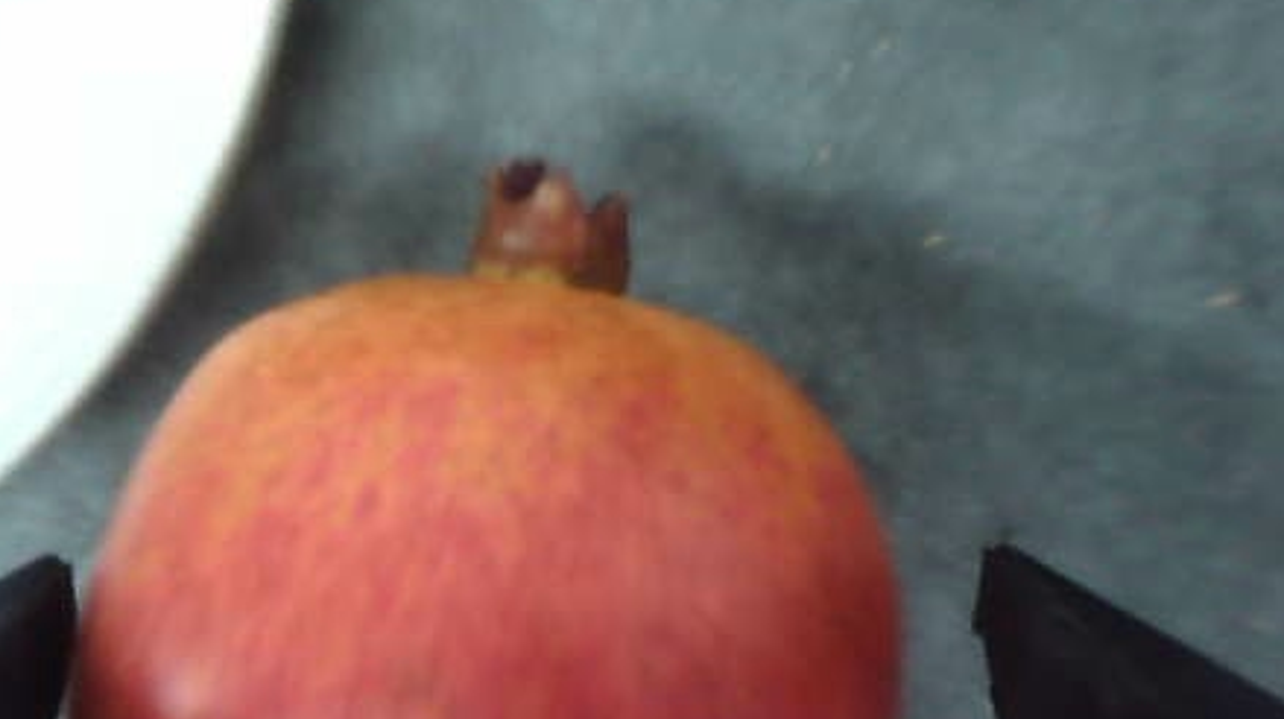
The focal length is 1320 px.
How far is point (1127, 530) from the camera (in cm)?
15.1
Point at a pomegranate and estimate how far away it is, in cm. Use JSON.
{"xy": [486, 676], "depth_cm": 9.4}
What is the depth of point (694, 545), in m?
0.101
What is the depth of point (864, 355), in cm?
16.0
